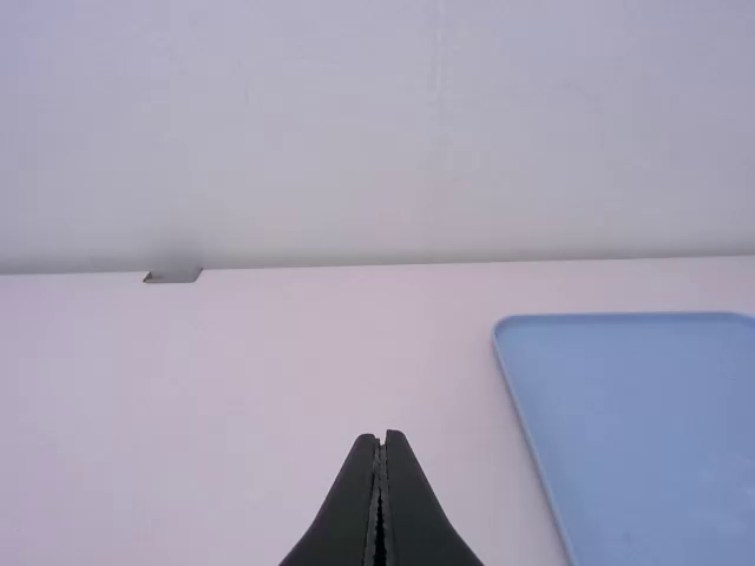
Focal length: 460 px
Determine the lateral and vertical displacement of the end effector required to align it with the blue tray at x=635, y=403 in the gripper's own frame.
20.1 cm to the right, 16.7 cm down
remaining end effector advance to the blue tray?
approx. 21.7 cm
